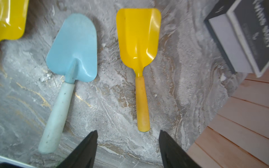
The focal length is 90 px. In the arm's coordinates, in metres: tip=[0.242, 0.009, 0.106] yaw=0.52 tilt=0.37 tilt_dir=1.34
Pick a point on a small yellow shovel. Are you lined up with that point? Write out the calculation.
Small yellow shovel: pixel (138, 40)
Going straight down, the gripper lands at: (117, 99)
Gap right in the picture ≈ 0.036 m
Gap up in the picture ≈ 0.104 m
Picture right, in the arm's axes = (cos(yaw), sin(yaw)) = (cos(0.52), sin(0.52)) = (0.868, 0.497)
Picture up, in the arm's axes = (-sin(yaw), cos(yaw)) = (-0.497, 0.868)
Move = gap right × picture right + gap up × picture up = 0.036 × (0.868, 0.497) + 0.104 × (-0.497, 0.868) = (-0.020, 0.108) m
Goal = tip + move = (0.242, 0.009) + (-0.020, 0.108) = (0.222, 0.117) m
Distance to move = √((-0.020)² + 0.108²) = 0.110 m
Lined up (within 0.02 m)? 0.110 ≥ 0.02, so no
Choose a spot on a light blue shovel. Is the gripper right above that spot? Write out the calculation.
Light blue shovel: pixel (74, 48)
Going straight down, the gripper lands at: (117, 99)
Gap right in the picture ≈ -0.067 m
Gap up in the picture ≈ 0.088 m
Picture right, in the arm's axes = (cos(yaw), sin(yaw)) = (cos(0.52), sin(0.52)) = (0.868, 0.497)
Picture up, in the arm's axes = (-sin(yaw), cos(yaw)) = (-0.497, 0.868)
Move = gap right × picture right + gap up × picture up = -0.067 × (0.868, 0.497) + 0.088 × (-0.497, 0.868) = (-0.102, 0.043) m
Goal = tip + move = (0.242, 0.009) + (-0.102, 0.043) = (0.140, 0.052) m
Distance to move = √((-0.102)² + 0.043²) = 0.111 m
Lined up (within 0.02 m)? 0.111 ≥ 0.02, so no
